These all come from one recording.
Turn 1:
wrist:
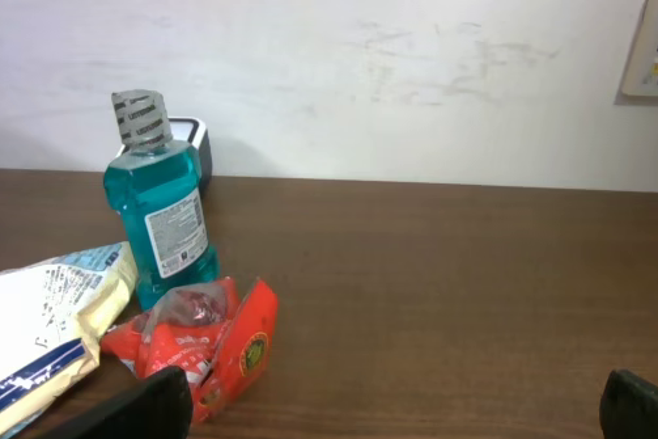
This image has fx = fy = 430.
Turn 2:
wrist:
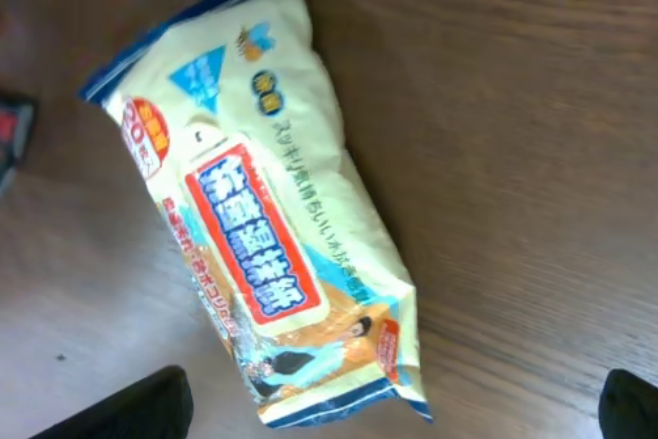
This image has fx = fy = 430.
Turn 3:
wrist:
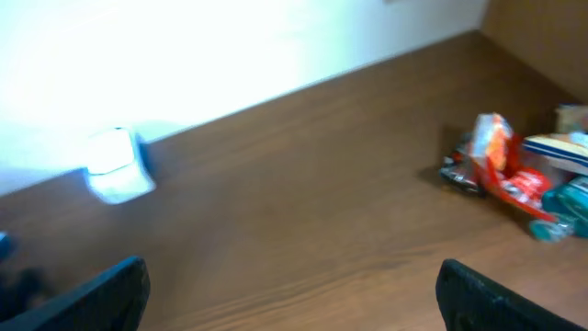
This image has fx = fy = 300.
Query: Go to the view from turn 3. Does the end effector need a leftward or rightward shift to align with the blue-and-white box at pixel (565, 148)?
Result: right
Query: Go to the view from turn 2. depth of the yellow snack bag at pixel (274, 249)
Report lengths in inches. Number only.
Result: 8.1
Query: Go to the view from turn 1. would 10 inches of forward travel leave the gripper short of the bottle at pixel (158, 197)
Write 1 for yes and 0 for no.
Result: 0
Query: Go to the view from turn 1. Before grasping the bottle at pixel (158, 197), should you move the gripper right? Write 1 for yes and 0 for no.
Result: 0
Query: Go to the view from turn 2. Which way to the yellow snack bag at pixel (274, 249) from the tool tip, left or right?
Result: left
